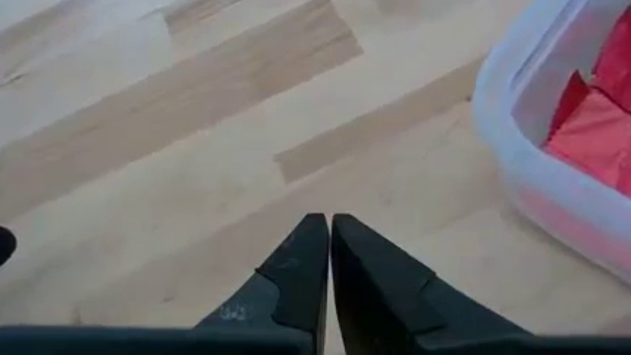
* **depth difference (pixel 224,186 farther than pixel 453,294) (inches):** 5.4
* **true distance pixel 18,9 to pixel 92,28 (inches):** 2.6
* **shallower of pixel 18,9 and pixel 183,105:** pixel 183,105
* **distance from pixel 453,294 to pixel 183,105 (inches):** 7.4
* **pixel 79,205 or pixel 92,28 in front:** pixel 79,205
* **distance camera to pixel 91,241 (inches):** 8.1
